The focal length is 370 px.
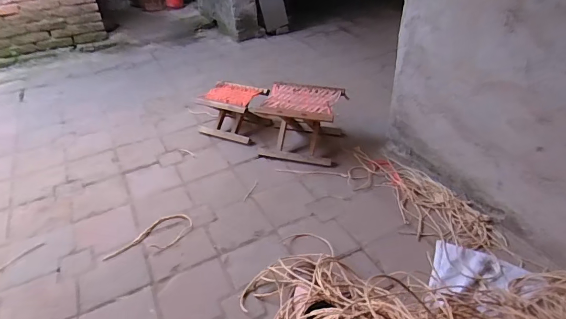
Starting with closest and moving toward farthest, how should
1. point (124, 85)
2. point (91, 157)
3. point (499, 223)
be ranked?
1. point (499, 223)
2. point (91, 157)
3. point (124, 85)

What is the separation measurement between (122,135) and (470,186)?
154.7cm

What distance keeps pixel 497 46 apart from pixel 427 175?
570 millimetres

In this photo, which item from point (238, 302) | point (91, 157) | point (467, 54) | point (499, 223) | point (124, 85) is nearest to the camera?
point (238, 302)

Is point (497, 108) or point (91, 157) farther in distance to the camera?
point (91, 157)

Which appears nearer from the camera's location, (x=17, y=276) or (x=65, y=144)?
(x=17, y=276)

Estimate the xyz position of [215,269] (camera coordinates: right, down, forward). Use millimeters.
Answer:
(-206, 335, 1116)

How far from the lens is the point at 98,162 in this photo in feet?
5.323

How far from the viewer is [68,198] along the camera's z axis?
144.7 cm

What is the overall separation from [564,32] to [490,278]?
0.706m

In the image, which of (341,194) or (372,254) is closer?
(372,254)

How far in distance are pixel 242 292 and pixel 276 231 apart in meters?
0.266

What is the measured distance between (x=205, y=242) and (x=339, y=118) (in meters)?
1.067

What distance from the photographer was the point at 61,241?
125.4 cm

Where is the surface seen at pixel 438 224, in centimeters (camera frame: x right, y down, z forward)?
(53.8, 22.6, 126.8)

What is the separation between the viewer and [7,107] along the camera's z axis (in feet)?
7.242

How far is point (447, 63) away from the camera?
47.49 inches

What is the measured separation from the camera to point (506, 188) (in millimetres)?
1182

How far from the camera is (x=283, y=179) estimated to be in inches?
58.76

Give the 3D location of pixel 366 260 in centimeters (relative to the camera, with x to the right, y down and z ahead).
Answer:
(26.2, 31.6, 115.2)

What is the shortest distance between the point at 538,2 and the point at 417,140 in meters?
0.663

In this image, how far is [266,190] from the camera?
56.69 inches

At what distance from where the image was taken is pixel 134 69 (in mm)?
2566
